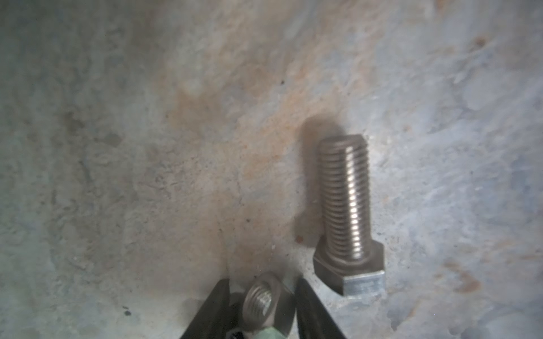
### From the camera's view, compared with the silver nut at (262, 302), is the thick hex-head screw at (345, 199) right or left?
Right

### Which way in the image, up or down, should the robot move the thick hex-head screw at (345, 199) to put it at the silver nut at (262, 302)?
Down

